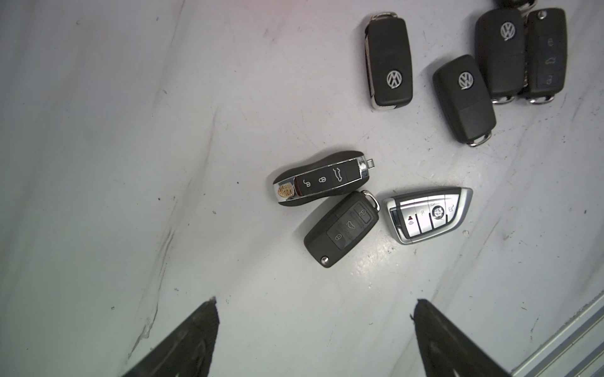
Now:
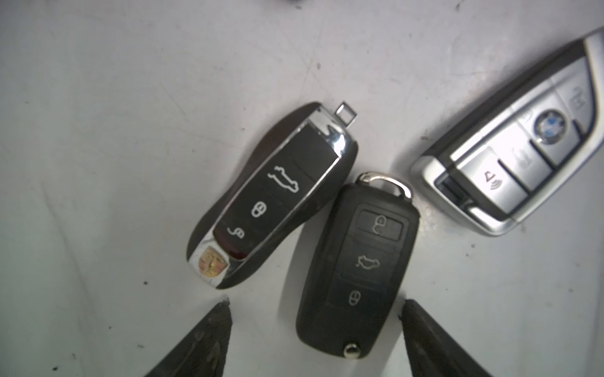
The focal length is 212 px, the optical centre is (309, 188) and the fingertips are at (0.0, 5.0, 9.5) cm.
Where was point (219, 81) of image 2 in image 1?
[325, 117]
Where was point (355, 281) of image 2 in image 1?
[342, 230]
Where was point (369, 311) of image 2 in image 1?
[341, 246]
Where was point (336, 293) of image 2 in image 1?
[332, 231]
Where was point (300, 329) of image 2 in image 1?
[306, 241]
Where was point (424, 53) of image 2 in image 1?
[409, 158]
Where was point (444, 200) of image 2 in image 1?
[390, 219]
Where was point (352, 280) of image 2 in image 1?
[341, 229]
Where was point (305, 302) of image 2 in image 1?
[314, 230]
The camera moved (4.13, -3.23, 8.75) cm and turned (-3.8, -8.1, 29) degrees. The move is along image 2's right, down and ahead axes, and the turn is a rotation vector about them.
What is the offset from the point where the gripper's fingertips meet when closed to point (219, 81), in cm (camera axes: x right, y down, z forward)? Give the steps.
Match in image 1: (325, 117)
Lens distortion: small
Corrected for the turn = (325, 117) rotated by (3.8, 8.1, -29) degrees = (313, 94)
Parallax in x = 313 - 219 = 94 px
Pixels from centre = 313 - 309 = 4 px
Depth = (focal length * move right - pixels from centre * move ahead) / parallax = (212 * 4.13 - 4 * 8.75) / 94 = (875.56 - 35) / 94 = 840.56 / 94 = 8.9 cm
Right of the camera ~ -3.8 cm
Down from the camera ~ -4.2 cm
From the fingertips = (right, down, depth) - fingertips = (-3.8, -4.2, 8.9) - (0.0, 5.0, 9.5) = (-3.8, -9.2, -0.6) cm
Between the fingers? no
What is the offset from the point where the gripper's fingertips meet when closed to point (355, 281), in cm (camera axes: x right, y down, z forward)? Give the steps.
Match in image 1: (342, 230)
Lens distortion: small
Corrected for the turn = (342, 230) rotated by (3.8, 8.1, -29) degrees = (385, 188)
Parallax in y = 188 - 281 = -93 px
Pixels from centre = 188 - 188 = 0 px
Depth = (focal length * move down - pixels from centre * move ahead) / parallax = (212 * (-3.23) - 0 * 8.75) / (-93) = (-684.76 - 0) / (-93) = -684.76 / (-93) = 7.4 cm
Right of the camera ~ 1.6 cm
Down from the camera ~ 3.0 cm
From the fingertips = (right, down, depth) - fingertips = (1.6, 3.0, 7.4) - (0.0, 5.0, 9.5) = (1.6, -2.0, -2.1) cm
Between the fingers? no
